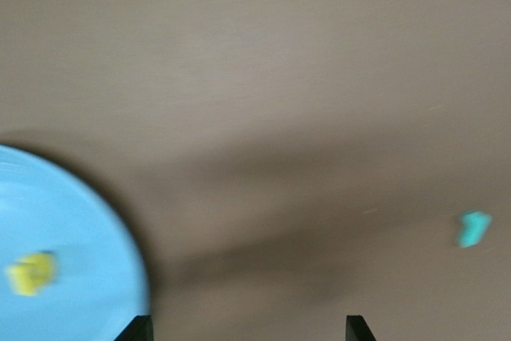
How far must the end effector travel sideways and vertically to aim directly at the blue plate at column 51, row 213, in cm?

14.3 cm left and 4.6 cm up

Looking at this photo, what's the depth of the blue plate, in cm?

22.6 cm

